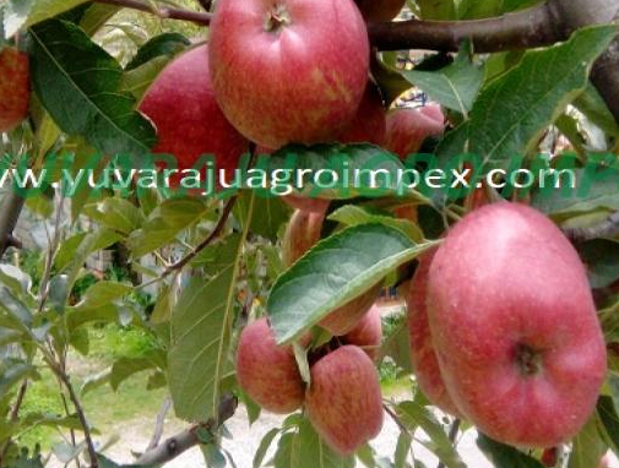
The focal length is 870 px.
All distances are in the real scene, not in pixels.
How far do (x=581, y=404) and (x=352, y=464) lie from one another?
0.85 meters

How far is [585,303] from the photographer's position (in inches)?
17.5

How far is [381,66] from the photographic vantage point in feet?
1.97

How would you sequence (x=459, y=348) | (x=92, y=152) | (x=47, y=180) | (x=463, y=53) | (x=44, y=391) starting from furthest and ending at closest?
(x=44, y=391) > (x=47, y=180) > (x=92, y=152) > (x=463, y=53) > (x=459, y=348)

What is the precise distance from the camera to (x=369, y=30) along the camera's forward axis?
23.8 inches

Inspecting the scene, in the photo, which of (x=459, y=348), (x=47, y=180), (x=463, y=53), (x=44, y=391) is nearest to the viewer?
(x=459, y=348)

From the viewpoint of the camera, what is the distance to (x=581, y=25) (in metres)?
0.51

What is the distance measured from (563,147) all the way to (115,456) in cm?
358

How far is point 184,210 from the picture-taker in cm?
75

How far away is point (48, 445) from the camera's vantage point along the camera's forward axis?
4.17 m

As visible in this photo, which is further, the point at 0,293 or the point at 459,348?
the point at 0,293

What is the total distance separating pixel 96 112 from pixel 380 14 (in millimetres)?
228

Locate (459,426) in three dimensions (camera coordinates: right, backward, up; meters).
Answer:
(0.25, -1.44, -0.32)

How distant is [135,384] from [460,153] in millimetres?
5064

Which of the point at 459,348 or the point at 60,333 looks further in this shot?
the point at 60,333

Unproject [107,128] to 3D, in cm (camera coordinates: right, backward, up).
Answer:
(-13, -54, 7)

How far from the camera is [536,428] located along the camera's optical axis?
1.50 ft

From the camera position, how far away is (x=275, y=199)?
749mm

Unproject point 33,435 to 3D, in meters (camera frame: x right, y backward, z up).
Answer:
(-1.31, -4.23, -0.95)

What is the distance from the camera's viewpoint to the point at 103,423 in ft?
15.1

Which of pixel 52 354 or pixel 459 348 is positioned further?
pixel 52 354

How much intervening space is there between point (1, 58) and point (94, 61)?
0.07 m

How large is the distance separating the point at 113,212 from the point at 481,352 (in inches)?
30.2
